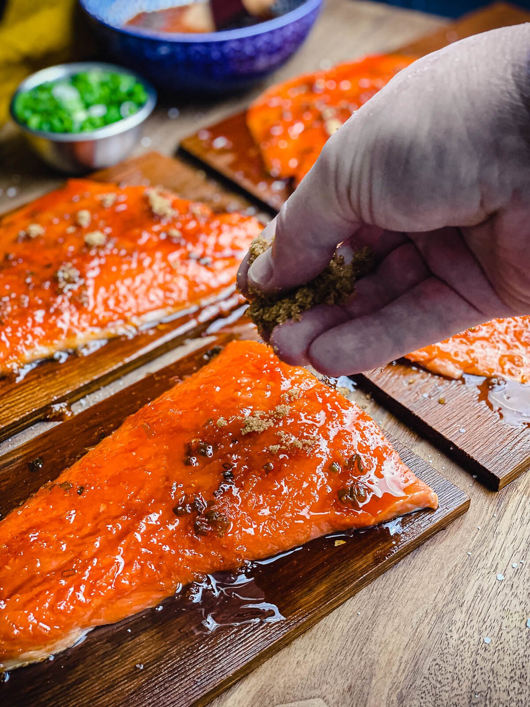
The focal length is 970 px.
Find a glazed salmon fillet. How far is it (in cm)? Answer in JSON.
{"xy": [314, 111], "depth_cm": 67.2}
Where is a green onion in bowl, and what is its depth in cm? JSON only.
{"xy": [81, 102], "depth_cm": 64.7}
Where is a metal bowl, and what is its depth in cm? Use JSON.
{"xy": [85, 142], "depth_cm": 62.4}
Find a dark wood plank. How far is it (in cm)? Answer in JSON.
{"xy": [236, 159], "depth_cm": 64.5}
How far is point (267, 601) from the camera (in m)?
0.452
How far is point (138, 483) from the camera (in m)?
0.470
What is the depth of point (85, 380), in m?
0.527
